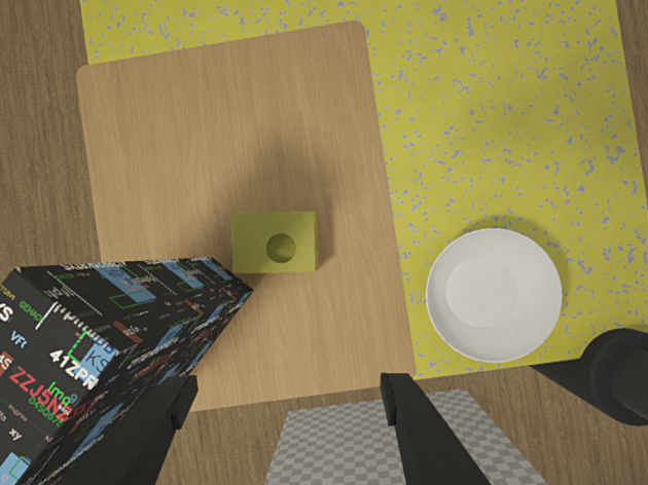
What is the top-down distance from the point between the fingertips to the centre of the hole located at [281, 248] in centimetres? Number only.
5.8
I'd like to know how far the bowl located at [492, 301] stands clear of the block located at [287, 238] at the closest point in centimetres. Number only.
10.3
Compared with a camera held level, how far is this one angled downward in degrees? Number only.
87
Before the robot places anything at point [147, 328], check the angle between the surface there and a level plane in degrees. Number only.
90
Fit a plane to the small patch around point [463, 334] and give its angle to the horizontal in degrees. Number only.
43
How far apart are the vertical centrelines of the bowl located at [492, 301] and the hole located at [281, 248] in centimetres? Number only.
19.9
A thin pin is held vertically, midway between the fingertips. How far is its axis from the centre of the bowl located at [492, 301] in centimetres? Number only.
15.4
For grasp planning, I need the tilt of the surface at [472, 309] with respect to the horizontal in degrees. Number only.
0
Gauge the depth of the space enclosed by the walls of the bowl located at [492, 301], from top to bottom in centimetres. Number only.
3.0
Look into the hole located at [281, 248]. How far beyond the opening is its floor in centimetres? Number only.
1.4
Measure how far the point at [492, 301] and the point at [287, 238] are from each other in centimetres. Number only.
21.1
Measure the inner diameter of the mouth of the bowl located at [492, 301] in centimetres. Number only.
12.0
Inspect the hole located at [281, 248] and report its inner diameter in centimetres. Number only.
2.8
